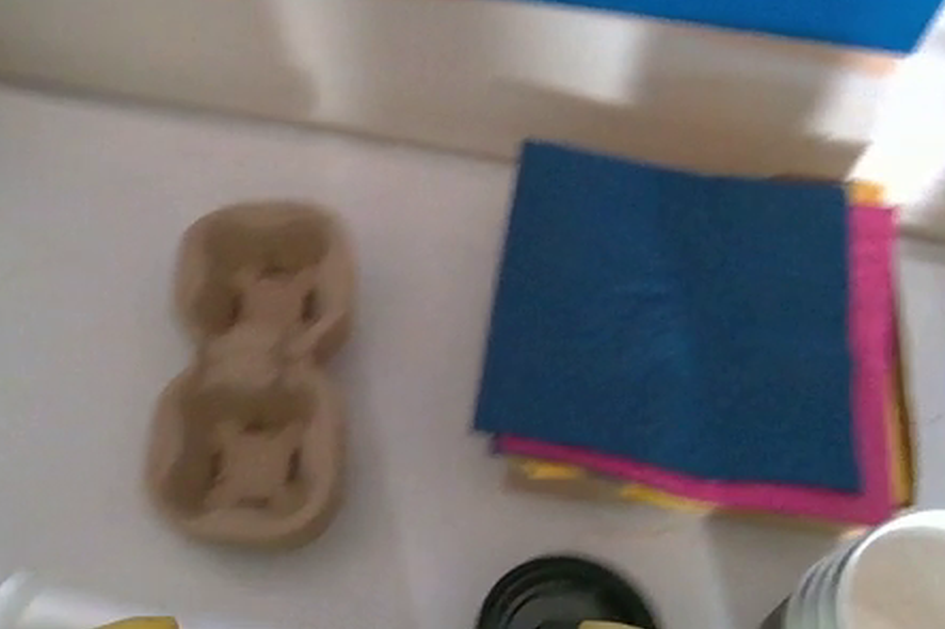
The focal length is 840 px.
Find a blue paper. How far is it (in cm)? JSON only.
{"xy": [673, 318], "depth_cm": 46.6}
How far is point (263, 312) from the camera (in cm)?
53.6
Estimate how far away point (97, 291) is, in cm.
59.2
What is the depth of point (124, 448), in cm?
53.5
